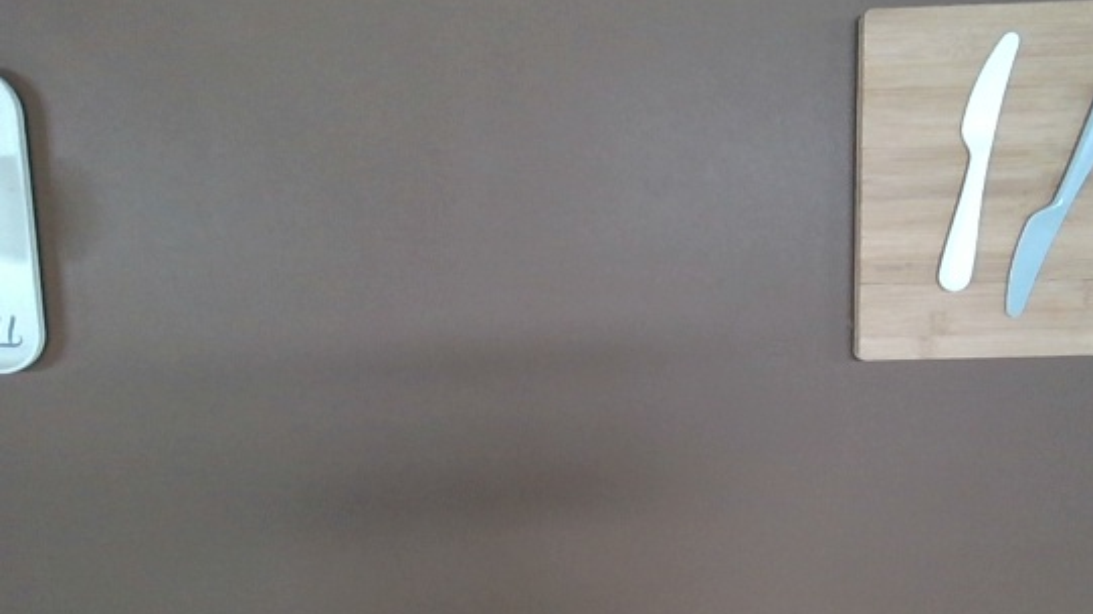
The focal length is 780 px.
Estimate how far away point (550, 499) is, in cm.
60.2
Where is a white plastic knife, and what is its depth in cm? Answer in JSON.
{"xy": [990, 87], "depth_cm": 52.4}
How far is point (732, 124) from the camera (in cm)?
54.7
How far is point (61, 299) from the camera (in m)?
0.581
